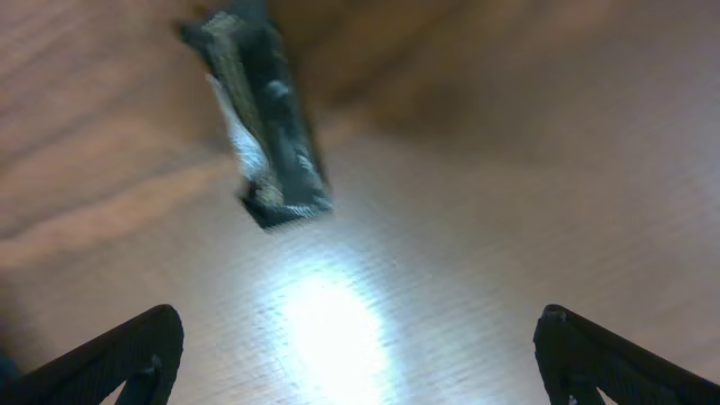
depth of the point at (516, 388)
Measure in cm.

17.0 cm.

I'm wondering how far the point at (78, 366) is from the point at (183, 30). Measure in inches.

4.3 in.

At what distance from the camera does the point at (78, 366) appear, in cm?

6.2 cm.

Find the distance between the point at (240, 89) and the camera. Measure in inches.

4.7 in.

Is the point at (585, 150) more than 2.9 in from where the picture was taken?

Yes.

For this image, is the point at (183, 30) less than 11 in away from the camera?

Yes.

